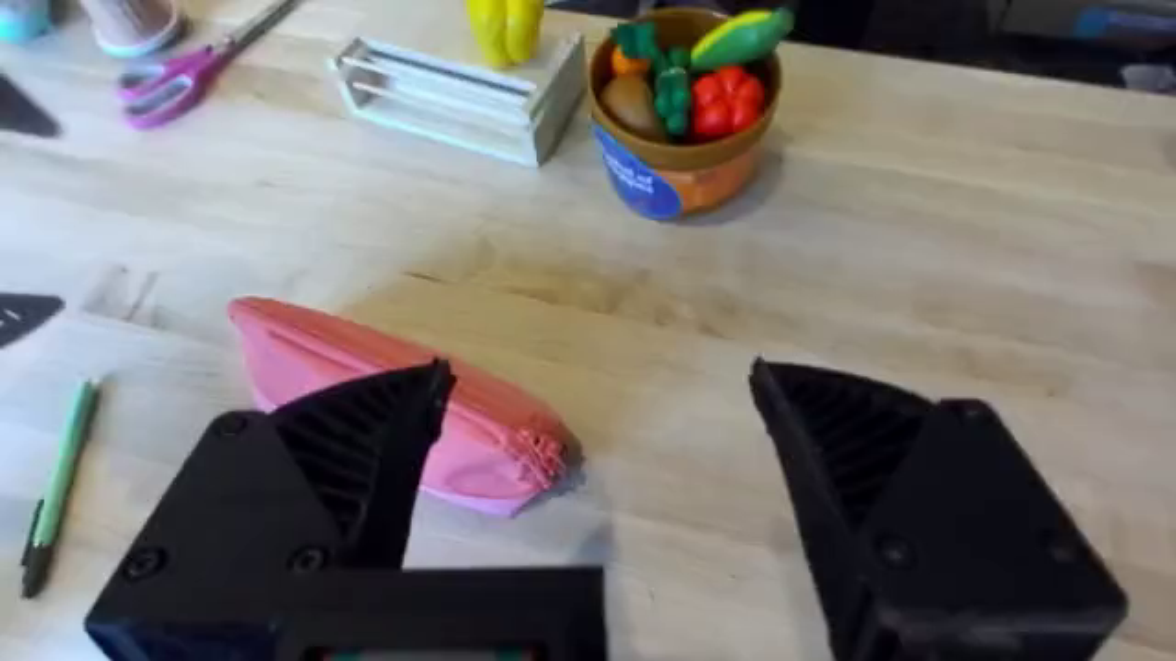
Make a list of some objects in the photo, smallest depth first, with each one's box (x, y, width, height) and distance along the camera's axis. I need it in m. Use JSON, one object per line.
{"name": "pink pencil pouch", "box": [228, 297, 342, 219], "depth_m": 0.373}
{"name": "green pen", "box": [22, 380, 77, 219], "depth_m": 0.432}
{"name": "red toy pepper", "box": [693, 66, 71, 74], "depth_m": 0.461}
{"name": "green toy corn", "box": [691, 7, 103, 65], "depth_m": 0.467}
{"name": "brown toy potato", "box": [601, 75, 66, 66], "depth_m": 0.467}
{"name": "green toy broccoli", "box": [654, 48, 37, 88], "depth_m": 0.472}
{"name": "orange plastic pot", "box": [590, 7, 191, 213], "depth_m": 0.484}
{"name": "orange toy carrot", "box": [610, 46, 40, 31], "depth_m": 0.486}
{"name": "white wooden crate", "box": [331, 20, 255, 145], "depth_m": 0.573}
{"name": "purple scissors", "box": [118, 0, 182, 130], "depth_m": 0.616}

